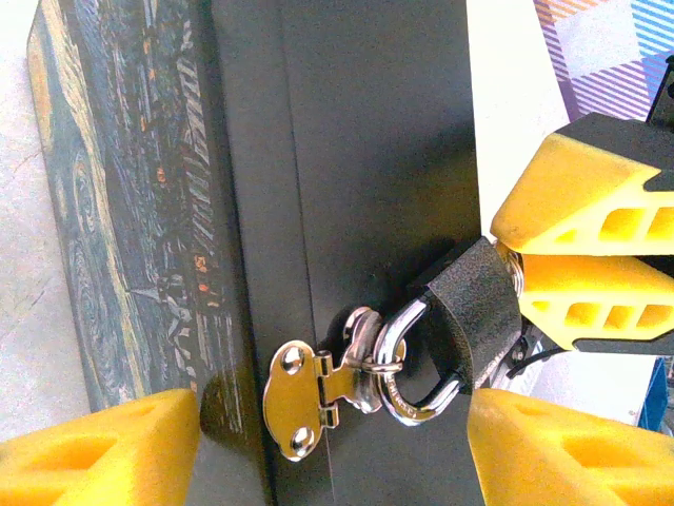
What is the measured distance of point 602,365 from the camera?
70.9 cm

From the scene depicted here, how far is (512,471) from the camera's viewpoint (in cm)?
7.2

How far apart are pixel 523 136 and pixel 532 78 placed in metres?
0.079

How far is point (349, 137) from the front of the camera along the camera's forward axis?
9.0cm

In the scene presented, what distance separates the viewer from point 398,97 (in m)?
0.101

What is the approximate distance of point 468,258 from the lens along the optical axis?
106mm

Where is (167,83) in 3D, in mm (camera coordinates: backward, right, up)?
(-81, -32, 34)

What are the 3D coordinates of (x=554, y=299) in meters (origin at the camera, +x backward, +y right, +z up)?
(-0.126, 0.069, -0.014)

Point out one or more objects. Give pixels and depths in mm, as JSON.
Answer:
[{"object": "silvery metal hasp", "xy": [300, 395], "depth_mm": 80}]

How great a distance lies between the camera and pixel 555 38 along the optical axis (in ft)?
1.941

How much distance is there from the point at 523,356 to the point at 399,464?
43.5cm

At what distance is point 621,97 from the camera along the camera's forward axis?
59.6cm

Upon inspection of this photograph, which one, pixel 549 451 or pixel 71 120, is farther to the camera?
pixel 71 120

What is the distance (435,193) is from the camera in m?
0.111

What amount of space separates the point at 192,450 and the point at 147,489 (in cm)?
2.0

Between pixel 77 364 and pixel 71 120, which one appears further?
pixel 77 364

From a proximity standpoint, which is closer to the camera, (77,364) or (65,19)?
(65,19)

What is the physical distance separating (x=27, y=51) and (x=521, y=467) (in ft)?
0.802
